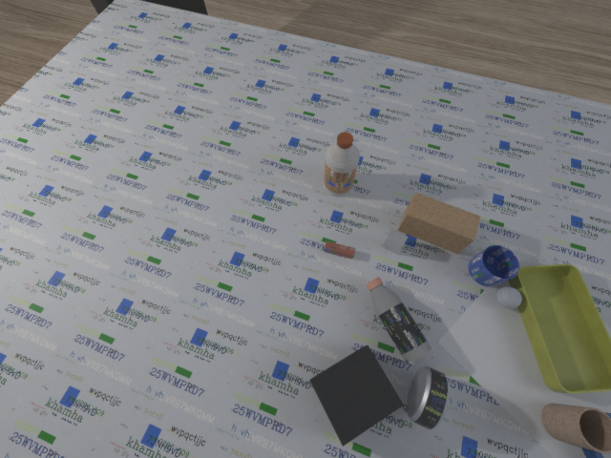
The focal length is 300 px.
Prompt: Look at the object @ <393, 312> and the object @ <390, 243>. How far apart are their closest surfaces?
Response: around 7.2 cm

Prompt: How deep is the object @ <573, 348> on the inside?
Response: around 2.9 cm

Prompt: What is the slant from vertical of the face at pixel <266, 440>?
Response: around 90 degrees

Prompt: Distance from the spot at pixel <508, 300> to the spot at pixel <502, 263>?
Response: around 8.2 cm

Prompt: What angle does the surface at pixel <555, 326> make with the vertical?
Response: around 90 degrees

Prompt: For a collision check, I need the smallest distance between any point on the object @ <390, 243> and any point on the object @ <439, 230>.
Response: around 3.1 cm

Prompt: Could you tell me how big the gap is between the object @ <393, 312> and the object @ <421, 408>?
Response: around 1.5 cm

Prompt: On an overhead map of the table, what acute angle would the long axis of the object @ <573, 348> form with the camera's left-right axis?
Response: around 86 degrees

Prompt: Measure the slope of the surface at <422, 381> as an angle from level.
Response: around 89 degrees

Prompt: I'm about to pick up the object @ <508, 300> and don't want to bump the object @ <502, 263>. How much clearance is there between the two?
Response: around 0.8 cm

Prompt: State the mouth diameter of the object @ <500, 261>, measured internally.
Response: around 6.4 cm

